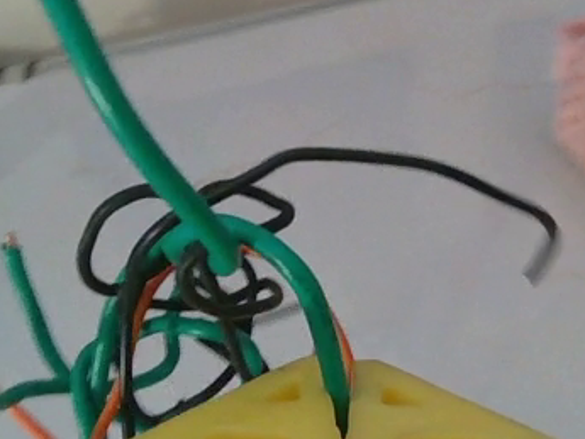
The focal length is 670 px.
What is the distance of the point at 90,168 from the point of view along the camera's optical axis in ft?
1.542

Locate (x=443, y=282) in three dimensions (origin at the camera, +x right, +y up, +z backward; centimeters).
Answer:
(8.2, -3.3, -35.9)

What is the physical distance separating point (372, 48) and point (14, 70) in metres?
0.330

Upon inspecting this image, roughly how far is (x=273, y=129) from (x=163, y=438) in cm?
41.6

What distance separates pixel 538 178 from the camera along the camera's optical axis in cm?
40.9

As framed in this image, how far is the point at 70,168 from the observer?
473mm

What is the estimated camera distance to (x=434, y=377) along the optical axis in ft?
1.047

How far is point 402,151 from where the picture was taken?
445 millimetres

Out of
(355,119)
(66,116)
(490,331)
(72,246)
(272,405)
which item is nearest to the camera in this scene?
(272,405)

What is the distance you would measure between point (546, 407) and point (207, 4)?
20.96 inches

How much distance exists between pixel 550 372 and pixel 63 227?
0.970ft

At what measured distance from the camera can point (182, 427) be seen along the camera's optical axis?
75mm

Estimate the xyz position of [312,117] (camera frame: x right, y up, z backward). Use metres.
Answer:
(0.015, 0.075, -0.486)

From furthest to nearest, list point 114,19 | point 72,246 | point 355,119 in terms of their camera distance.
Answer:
point 114,19 → point 355,119 → point 72,246

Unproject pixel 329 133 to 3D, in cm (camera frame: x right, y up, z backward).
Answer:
(2.7, 6.2, -46.9)

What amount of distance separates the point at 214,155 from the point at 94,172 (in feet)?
0.272

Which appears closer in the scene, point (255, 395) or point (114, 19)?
point (255, 395)

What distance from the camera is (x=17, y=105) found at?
542 millimetres

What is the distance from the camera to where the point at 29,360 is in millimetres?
357

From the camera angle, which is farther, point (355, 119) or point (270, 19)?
point (270, 19)

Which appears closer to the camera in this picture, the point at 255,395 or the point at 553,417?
the point at 255,395

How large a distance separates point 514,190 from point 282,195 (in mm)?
145

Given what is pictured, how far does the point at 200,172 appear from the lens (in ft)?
1.485
